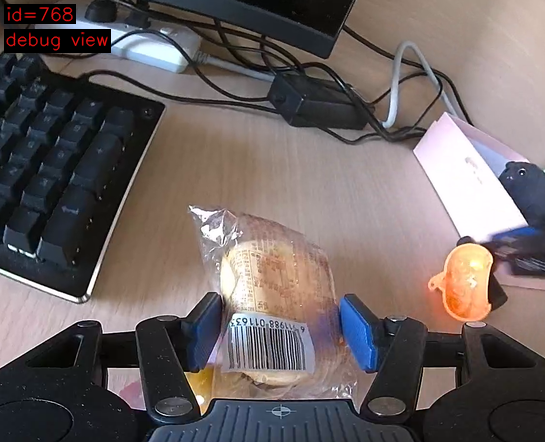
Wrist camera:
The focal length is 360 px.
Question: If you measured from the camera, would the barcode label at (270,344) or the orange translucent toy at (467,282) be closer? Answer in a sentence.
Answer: For the barcode label at (270,344) versus the orange translucent toy at (467,282), closer to the camera is the barcode label.

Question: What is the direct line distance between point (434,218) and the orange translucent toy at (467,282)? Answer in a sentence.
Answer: Point (434,218) and the orange translucent toy at (467,282) sit about 11.1 cm from each other.

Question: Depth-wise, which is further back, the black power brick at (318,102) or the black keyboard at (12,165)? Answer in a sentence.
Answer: Of the black power brick at (318,102) and the black keyboard at (12,165), the one farther from the camera is the black power brick.

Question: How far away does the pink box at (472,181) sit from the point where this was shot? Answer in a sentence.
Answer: The range from the camera to the pink box at (472,181) is 31.1 cm.

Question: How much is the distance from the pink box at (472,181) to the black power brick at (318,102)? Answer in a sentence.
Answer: Measured in 3D, the distance from the pink box at (472,181) to the black power brick at (318,102) is 16.8 cm.

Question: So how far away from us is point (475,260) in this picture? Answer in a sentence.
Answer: The depth at point (475,260) is 22.3 cm.

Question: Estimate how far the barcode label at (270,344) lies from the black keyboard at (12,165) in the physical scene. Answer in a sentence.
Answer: From the black keyboard at (12,165) to the barcode label at (270,344) it is 13.9 cm.

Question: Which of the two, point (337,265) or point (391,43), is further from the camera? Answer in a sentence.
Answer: Given point (337,265) and point (391,43), the farther one from the lens is point (391,43).

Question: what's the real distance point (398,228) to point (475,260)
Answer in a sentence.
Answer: The distance of point (398,228) from point (475,260) is about 7.7 cm.

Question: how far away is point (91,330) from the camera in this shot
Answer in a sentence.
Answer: Looking through the camera, point (91,330) is about 8.4 cm away.

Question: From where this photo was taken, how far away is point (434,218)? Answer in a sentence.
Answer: Looking through the camera, point (434,218) is about 32.2 cm away.

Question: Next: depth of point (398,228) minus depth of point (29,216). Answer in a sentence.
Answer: The depth of point (398,228) exceeds that of point (29,216) by 15.9 cm.

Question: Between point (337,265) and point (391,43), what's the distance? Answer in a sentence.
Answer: The actual distance between point (337,265) and point (391,43) is close to 27.9 cm.

